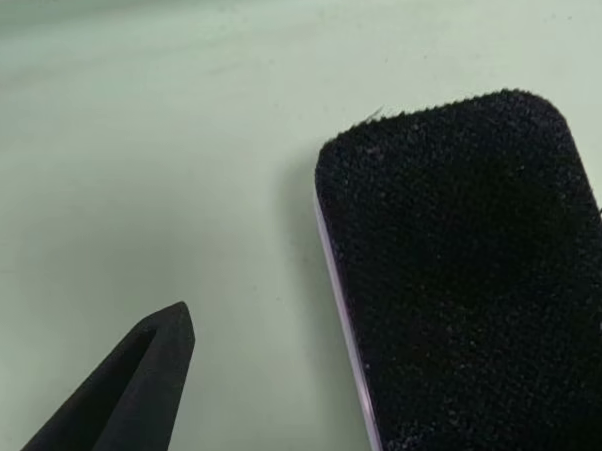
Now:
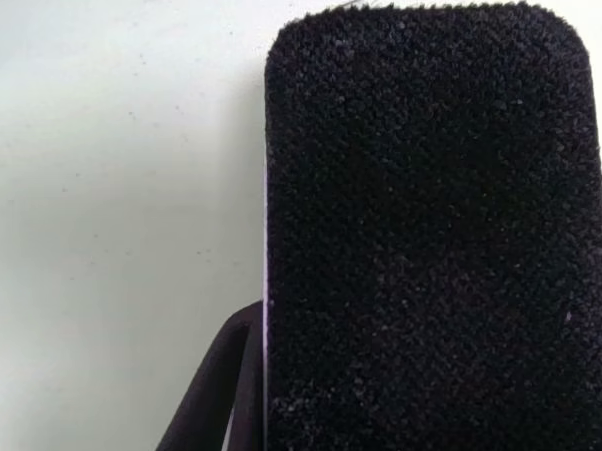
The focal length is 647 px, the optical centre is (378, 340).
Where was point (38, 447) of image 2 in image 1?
out of view
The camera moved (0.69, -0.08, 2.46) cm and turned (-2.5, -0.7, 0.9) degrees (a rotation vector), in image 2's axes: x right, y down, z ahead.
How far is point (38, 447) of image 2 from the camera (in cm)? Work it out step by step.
In image 1: out of view, so can't triangulate
Depth by eye ~ 13.1 cm
